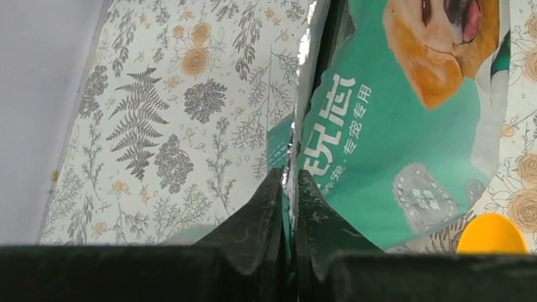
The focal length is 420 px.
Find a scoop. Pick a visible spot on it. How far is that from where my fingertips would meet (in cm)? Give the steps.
Where the fingertips would meet: pixel (289, 179), depth ≈ 14.9 cm
Scoop: pixel (491, 236), depth ≈ 36.0 cm
Ahead = object depth − fingertip depth = 36.0 − 14.9 = 21.1 cm
Right of the fingertips ≈ 17.0 cm
Down from the fingertips ≈ 7.6 cm
Total distance = √(ahead² + right² + down²) = √(21.1² + 17.0² + 7.6²) = 28.1 cm
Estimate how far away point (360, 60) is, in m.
0.16
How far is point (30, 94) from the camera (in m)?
0.57
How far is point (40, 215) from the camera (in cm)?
59.0
